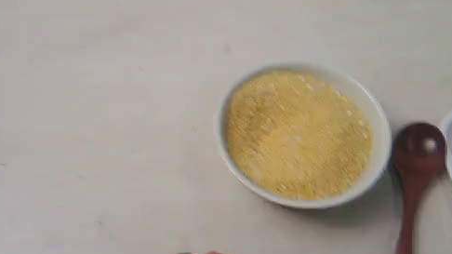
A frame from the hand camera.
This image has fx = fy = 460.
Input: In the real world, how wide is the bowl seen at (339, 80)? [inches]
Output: Around 4.9 in
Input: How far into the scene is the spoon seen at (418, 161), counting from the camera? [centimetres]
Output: Around 36.5 cm
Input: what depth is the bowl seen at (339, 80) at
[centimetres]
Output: Around 35.2 cm
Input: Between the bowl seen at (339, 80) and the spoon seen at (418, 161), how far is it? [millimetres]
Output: Around 91 mm
